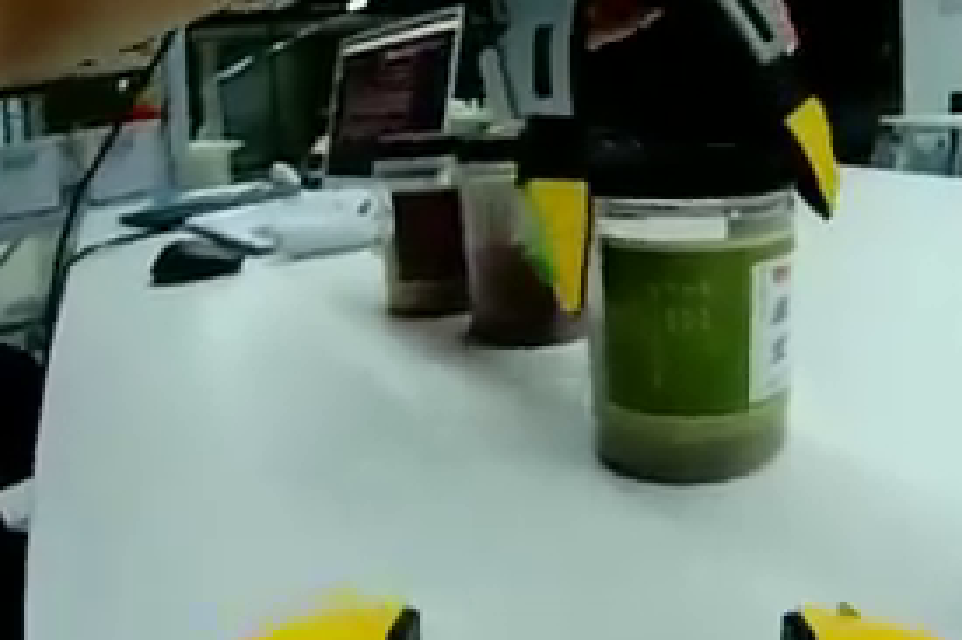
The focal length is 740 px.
Prompt: Before I pick it up, is the green-filled jar wider than 12 centimeters?
Response: Nope.

Prompt: How far is the green-filled jar from where the picture was taken?
Response: 24.8 centimeters.

